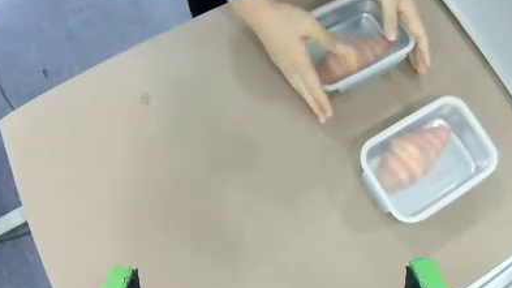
Query: The croissant at (413,153) less wide than 0.03 metres? Reply YES or NO.
Result: NO
